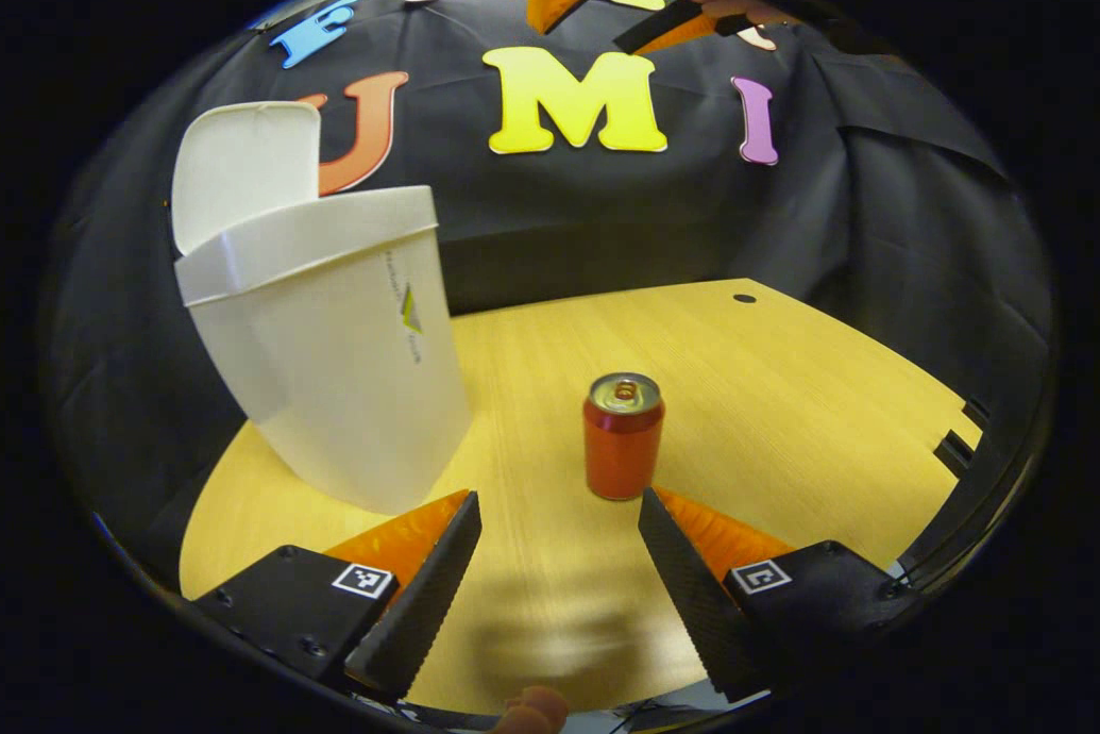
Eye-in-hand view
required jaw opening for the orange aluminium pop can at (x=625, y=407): 5.5 cm
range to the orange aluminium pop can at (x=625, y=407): 22.9 cm
